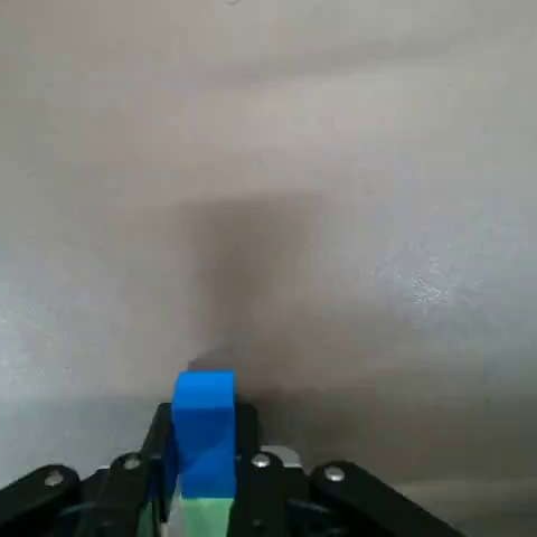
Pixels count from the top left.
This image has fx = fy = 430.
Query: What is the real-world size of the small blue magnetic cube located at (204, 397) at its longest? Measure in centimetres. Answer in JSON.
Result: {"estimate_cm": 3.9}
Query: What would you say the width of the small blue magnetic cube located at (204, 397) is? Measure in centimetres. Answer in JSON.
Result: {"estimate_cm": 1.8}
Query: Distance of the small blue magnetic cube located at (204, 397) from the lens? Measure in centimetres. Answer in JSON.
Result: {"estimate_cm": 13.2}
